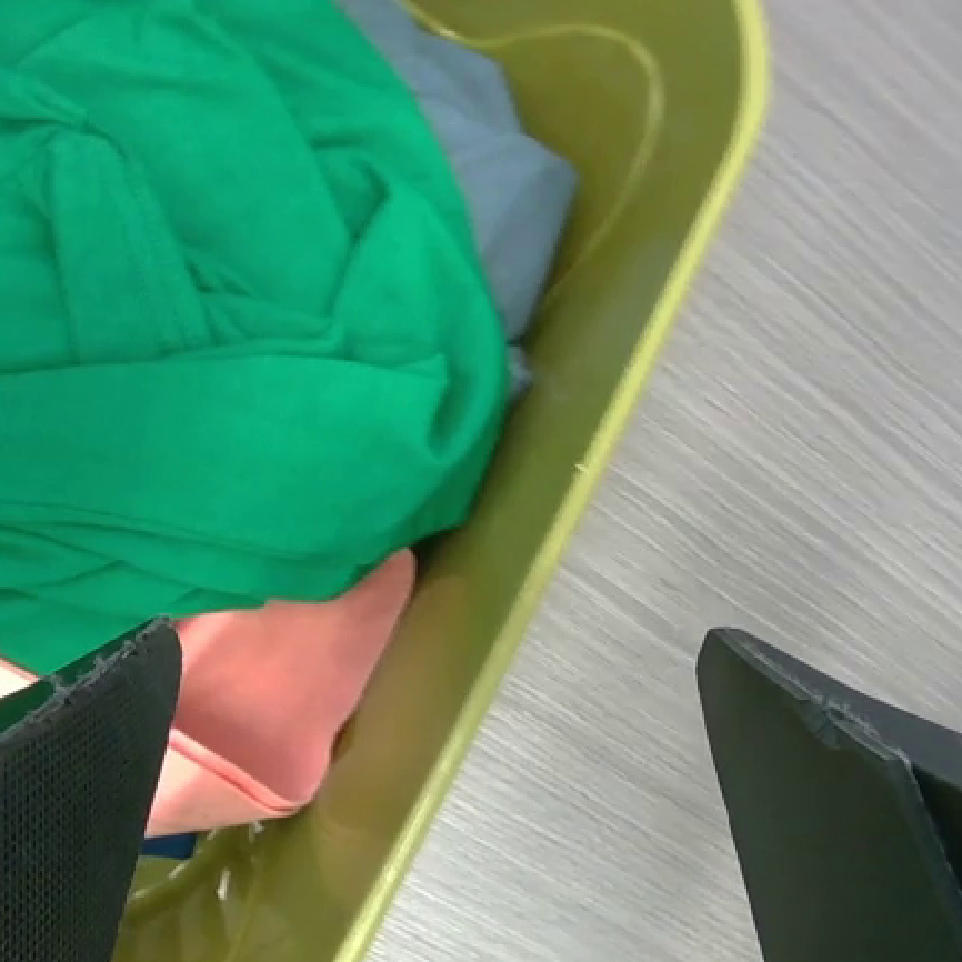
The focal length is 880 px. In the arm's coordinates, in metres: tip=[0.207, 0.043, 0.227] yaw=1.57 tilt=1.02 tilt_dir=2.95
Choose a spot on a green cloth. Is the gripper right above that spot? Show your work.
Green cloth: at (132, 343)
Where the gripper would land: (334, 640)
Error right in the picture: about -0.059 m
Error up in the picture: about 0.076 m
Picture right, in the arm's axes = (cos(yaw), sin(yaw)) = (cos(1.57), sin(1.57)) = (0.001, 1.000)
Picture up, in the arm's axes = (-sin(yaw), cos(yaw)) = (-1.000, 0.001)
Move = error right * picture right + error up * picture up = -0.059 * (0.001, 1.000) + 0.076 * (-1.000, 0.001) = (-0.076, -0.059) m
Target = tip + move = (0.207, 0.043) + (-0.076, -0.059) = (0.131, -0.016) m
Distance to move = sqrt((-0.076)^2 + (-0.059)^2) = 0.096 m
Lined up (within 0.02 m)? 0.096 >= 0.02, so no
